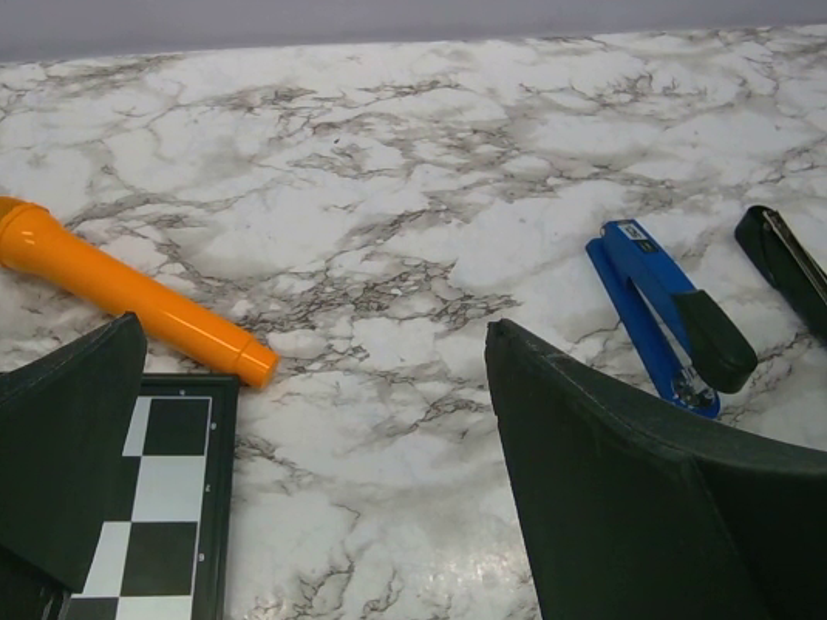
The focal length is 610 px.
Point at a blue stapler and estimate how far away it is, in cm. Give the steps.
Location: (651, 294)
Edge pixels: (633, 342), (696, 290)
Size in the image = √((696 − 633)² + (342 − 290)²) = 82 px
Physical size ≈ 5.6 cm
Depth = focal length × physical size / size in the image = 610 × 5.6 / 82 = 41.7 cm
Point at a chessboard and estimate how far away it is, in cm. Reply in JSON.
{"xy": [159, 557], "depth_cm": 30.9}
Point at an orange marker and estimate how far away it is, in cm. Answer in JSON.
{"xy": [19, 232], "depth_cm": 40.1}
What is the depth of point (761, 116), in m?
0.598
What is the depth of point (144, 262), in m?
0.445
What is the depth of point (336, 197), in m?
0.495
